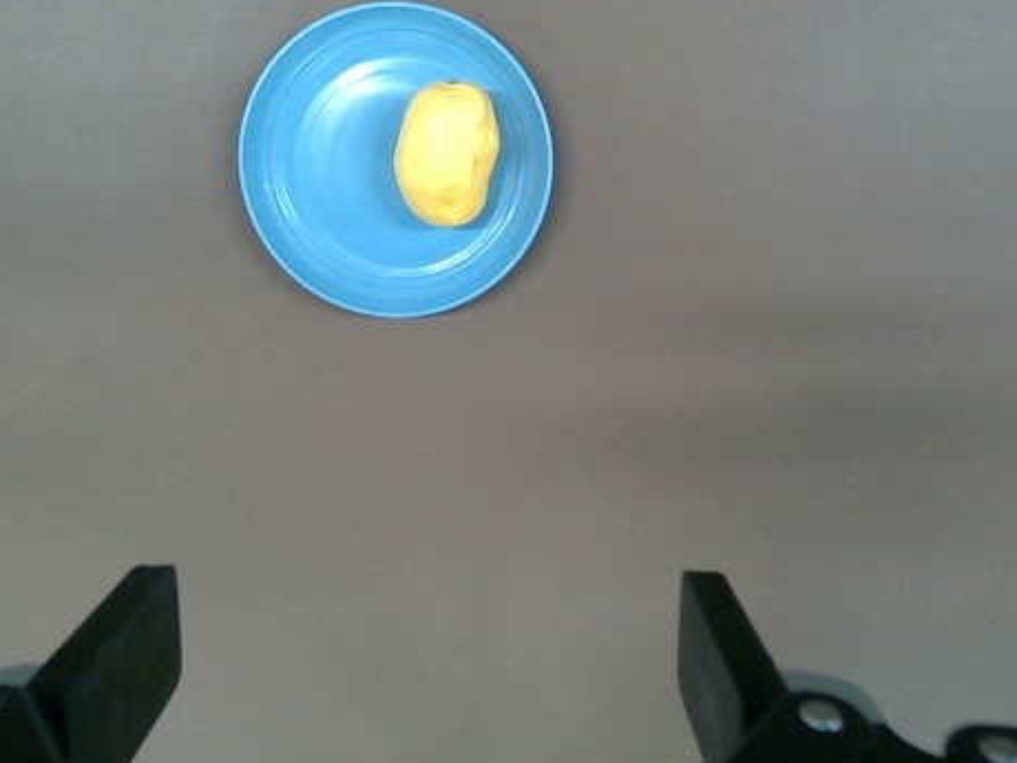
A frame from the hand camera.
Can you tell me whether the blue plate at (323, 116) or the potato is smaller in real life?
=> the potato
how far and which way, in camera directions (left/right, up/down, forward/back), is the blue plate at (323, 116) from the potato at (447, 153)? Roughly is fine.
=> left: 8 cm, up: 3 cm and forward: 4 cm
